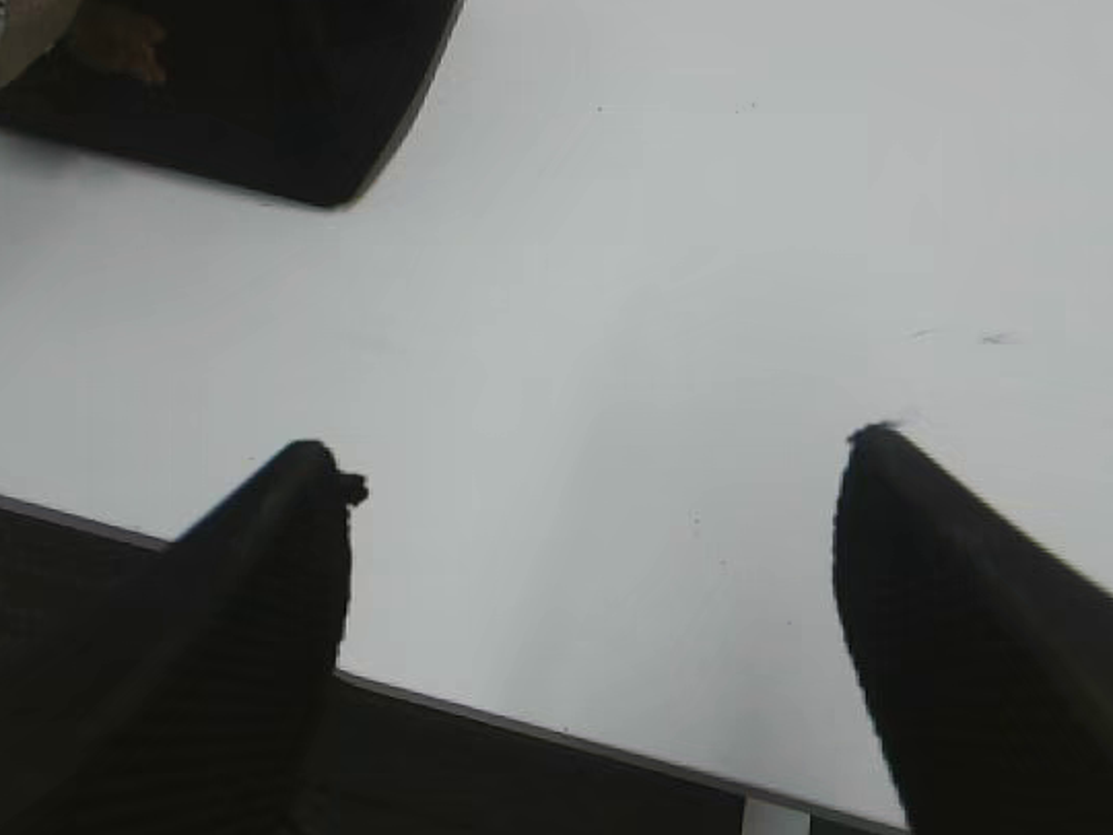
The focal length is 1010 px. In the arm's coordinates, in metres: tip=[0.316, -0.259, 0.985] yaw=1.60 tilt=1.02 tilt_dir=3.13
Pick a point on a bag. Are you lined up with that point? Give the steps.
Bag: pixel (256, 17)
Going straight down, the gripper lands at: (543, 806)
Gap right in the image ≈ -0.105 m
Gap up in the image ≈ 0.240 m
Image right, in the arm's axes = (cos(yaw), sin(yaw)) = (cos(1.60), sin(1.60)) = (-0.029, 1.000)
Image up, in the arm's axes = (-sin(yaw), cos(yaw)) = (-1.000, -0.029)
Move = gap right × image right + gap up × image up = -0.105 × (-0.029, 1.000) + 0.240 × (-1.000, -0.029) = (-0.237, -0.112) m
Target = tip + move = (0.316, -0.259) + (-0.237, -0.112) = (0.079, -0.371) m
Distance to move = √((-0.237)² + (-0.112)²) = 0.262 m
Lined up (within 0.02 m)? 0.262 ≥ 0.02, so no
